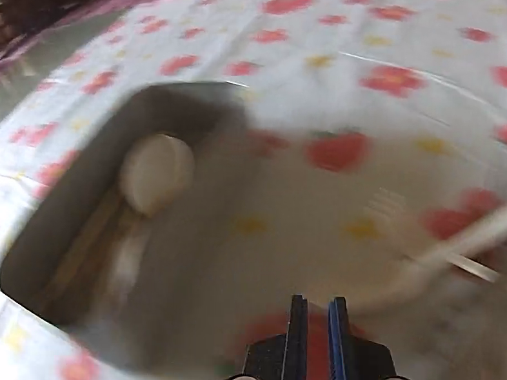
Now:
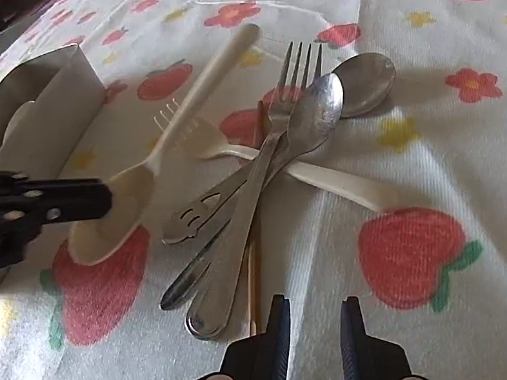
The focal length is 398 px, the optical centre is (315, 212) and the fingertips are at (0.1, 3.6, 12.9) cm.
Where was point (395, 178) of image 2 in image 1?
out of view
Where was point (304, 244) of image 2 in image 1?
out of view
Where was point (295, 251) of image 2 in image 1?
out of view
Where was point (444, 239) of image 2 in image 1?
out of view
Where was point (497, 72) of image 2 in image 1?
out of view
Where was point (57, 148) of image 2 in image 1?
[216, 207]
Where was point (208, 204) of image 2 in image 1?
[441, 317]
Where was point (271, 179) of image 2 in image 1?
[491, 295]
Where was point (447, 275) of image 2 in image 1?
out of view
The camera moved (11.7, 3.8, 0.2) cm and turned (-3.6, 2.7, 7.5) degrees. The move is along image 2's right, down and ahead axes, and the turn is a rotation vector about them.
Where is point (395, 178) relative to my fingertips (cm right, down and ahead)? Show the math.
Same point in image 1: out of view, so can't triangulate
Depth ≈ 19.1 cm
Right of the camera = (x - centre x) * depth / focal length = (395 - 315) * 19.1 / 398 = 3.8 cm
Down from the camera = (y - centre y) * depth / focal length = (178 - 212) * 19.1 / 398 = -1.6 cm
From the fingertips = (right, down, depth) - fingertips = (3.8, -1.6, 19.1) - (0.1, 3.6, 12.9) = (3.7, -5.2, 6.2) cm
Would closing now pinch that exact spot? no
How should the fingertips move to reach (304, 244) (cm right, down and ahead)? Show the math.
Same point in image 1: out of view, so can't triangulate
Depth ≈ 17.9 cm
Right of the camera = (x - centre x) * depth / focal length = (304 - 315) * 17.9 / 398 = -0.5 cm
Down from the camera = (y - centre y) * depth / focal length = (244 - 212) * 17.9 / 398 = 1.4 cm
From the fingertips = (right, down, depth) - fingertips = (-0.5, 1.4, 17.9) - (0.1, 3.6, 12.9) = (-0.6, -2.2, 5.0) cm
Would closing now pinch that exact spot? no
